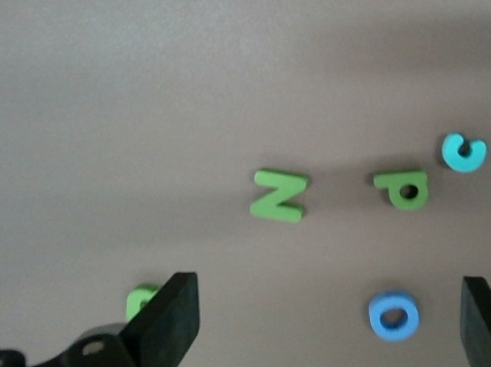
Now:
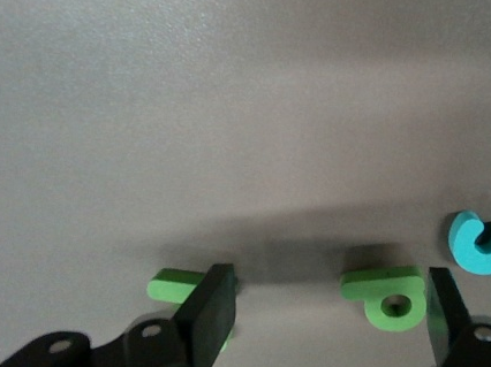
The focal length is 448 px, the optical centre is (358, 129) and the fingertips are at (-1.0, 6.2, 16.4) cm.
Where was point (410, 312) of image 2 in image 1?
[418, 196]
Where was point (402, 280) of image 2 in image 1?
[411, 174]
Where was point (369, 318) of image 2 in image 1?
[391, 200]
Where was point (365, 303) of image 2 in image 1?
[389, 189]
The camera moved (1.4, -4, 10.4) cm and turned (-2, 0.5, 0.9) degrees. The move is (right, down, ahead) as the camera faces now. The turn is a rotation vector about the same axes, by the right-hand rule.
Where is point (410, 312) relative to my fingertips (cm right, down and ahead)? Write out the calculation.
In image 1: (418, 196)
Lens distortion: small
Corrected for the turn = (418, 196) rotated by (2, -0.5, -0.9) degrees = (415, 179)
Parallax in y = 179 - 312 = -133 px
Pixels from centre = 179 - 129 = 50 px
Depth = (focal length · move down - pixels from centre · move ahead) / parallax = (448 · (-4) - 50 · 10.4) / (-133) = (-1792 - 520) / (-133) = -2312 / (-133) = 17.4 cm
Right of the camera = (x - centre x) · depth / focal length = (410 - 358) · 17.4 / 448 = 2.0 cm
Down from the camera = (y - centre y) · depth / focal length = (312 - 129) · 17.4 / 448 = 7.1 cm
Offset = (right, down, depth) - fingertips = (2.0, 7.1, 17.4) - (-1.0, 6.2, 16.4) = (3.0, 0.9, 1.0) cm
Is that point where the fingertips would close? maybe
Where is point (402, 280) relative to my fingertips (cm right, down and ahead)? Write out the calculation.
In image 1: (411, 174)
Lens distortion: small
Corrected for the turn = (411, 174) rotated by (2, -0.5, -0.9) degrees = (407, 157)
Parallax in y = 157 - 280 = -123 px
Pixels from centre = 157 - 129 = 28 px
Depth = (focal length · move down - pixels from centre · move ahead) / parallax = (448 · (-4) - 28 · 10.4) / (-123) = (-1792 - 291.2) / (-123) = -2083.2 / (-123) = 16.9 cm
Right of the camera = (x - centre x) · depth / focal length = (402 - 358) · 16.9 / 448 = 1.7 cm
Down from the camera = (y - centre y) · depth / focal length = (280 - 129) · 16.9 / 448 = 5.7 cm
Offset = (right, down, depth) - fingertips = (1.7, 5.7, 16.9) - (-1.0, 6.2, 16.4) = (2.7, -0.5, 0.5) cm
Is that point where the fingertips would close? maybe
